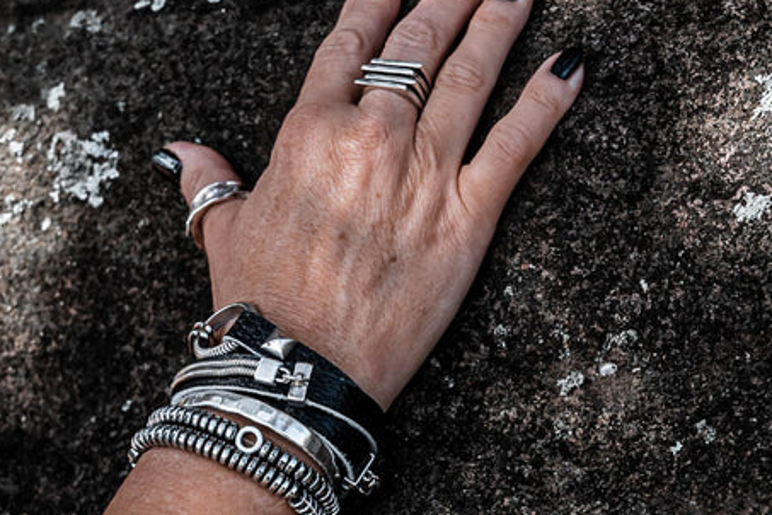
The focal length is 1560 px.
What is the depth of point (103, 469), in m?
0.582
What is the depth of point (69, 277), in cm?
60.9
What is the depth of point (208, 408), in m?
0.509
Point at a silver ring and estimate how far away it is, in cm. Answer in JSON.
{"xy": [397, 79], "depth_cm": 55.8}
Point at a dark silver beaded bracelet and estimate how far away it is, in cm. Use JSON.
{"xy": [237, 462], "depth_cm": 49.9}
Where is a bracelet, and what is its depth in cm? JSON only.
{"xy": [285, 384], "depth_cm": 50.7}
